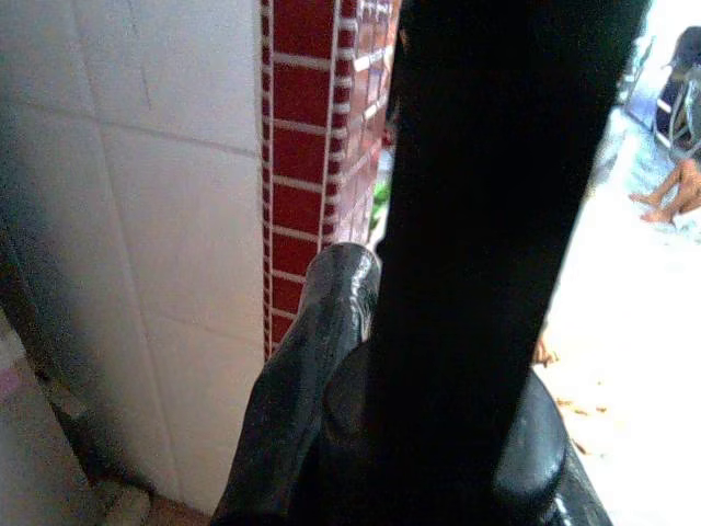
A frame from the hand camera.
The distance from the camera to pixel (575, 384) comes out to 111.6cm.
Measured in 3D, the distance from pixel (594, 388) to pixel (252, 281) is 99.8cm.
The extra depth of pixel (594, 388) over pixel (259, 69) is 76.5cm.
Of pixel (37, 305) and pixel (252, 281), the shallower in depth is pixel (252, 281).
Measured from the camera, pixel (173, 161) is 41.7cm away.
The distance separating pixel (119, 151) and pixel (259, 69) is roughly 18.1cm.
